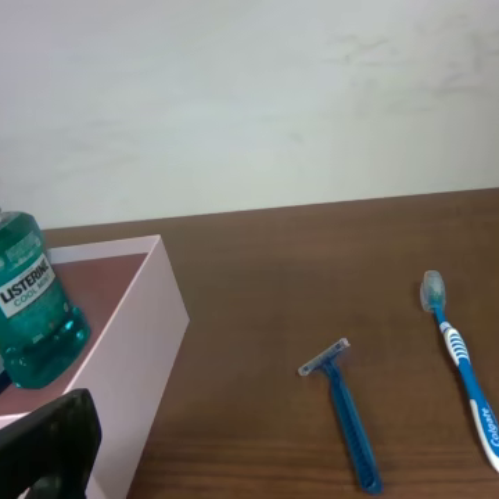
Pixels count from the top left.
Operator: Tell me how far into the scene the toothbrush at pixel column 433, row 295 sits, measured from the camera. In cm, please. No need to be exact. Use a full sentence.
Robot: Looking through the camera, the toothbrush at pixel column 433, row 295 is about 38cm away.
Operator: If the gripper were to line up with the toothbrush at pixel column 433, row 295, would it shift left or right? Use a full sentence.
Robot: To bring the tool in line with the toothbrush at pixel column 433, row 295, nudge it right.
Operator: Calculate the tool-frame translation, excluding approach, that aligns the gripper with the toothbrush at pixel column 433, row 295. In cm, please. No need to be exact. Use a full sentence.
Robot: To line the gripper up with the toothbrush at pixel column 433, row 295 in its own frame, it should move 10cm to the right and 13cm down.
